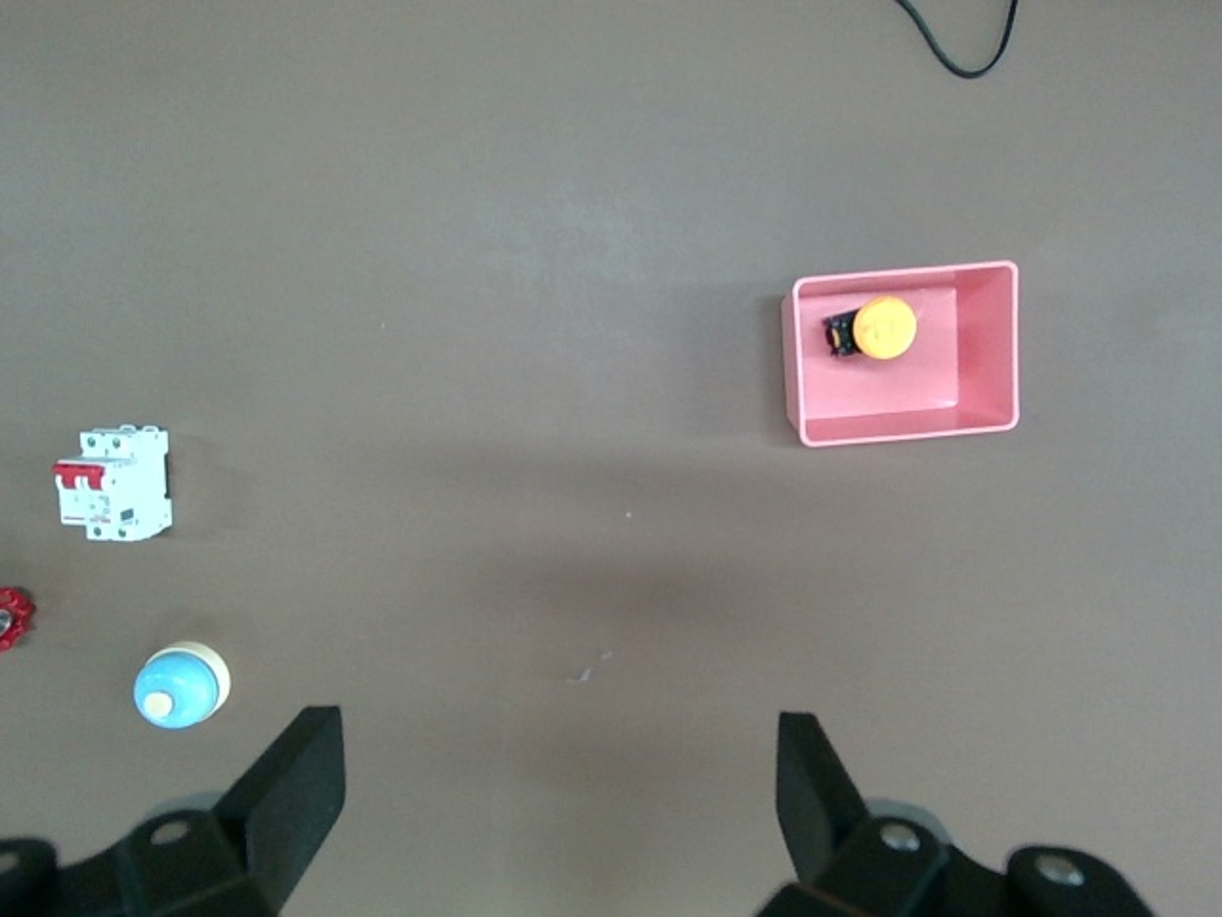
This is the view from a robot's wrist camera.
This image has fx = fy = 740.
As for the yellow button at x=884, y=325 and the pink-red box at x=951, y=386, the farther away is the pink-red box.
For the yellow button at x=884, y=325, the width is 1.5in.
